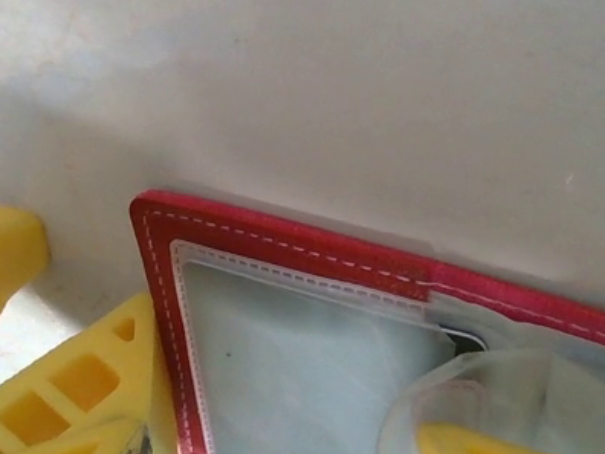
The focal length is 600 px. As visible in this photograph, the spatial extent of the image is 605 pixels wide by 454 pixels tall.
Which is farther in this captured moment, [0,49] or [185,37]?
[0,49]

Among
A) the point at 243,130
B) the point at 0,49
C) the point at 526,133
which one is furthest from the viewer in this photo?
the point at 0,49

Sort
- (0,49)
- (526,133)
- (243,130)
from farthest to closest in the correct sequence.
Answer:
(0,49) → (243,130) → (526,133)

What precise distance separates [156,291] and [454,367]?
5.7 centimetres

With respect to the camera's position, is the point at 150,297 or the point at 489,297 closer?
the point at 489,297

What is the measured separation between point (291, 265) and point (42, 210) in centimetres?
7.7

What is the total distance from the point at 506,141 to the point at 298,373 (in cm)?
5.6

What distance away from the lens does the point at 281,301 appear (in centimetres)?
10.2

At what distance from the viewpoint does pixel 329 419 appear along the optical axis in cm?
11.0

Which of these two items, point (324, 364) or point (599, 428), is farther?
point (324, 364)

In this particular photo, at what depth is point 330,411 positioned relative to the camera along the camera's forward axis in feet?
0.36

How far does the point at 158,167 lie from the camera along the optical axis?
111mm

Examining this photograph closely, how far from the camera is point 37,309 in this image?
0.17 meters

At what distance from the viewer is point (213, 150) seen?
0.10 m

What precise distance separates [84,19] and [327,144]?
4.9 centimetres

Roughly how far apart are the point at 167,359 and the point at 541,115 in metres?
0.09

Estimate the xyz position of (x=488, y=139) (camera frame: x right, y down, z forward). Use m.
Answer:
(0.023, -0.011, 0.076)

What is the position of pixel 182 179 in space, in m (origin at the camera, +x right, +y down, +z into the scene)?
(-0.022, -0.009, 0.109)

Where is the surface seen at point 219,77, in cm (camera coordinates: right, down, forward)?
(-1.3, -2.3, 9.3)

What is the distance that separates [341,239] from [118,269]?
6.7 centimetres

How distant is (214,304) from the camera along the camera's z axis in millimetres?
109

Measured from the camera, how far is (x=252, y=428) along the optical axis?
122 millimetres

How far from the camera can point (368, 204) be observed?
9.0 cm
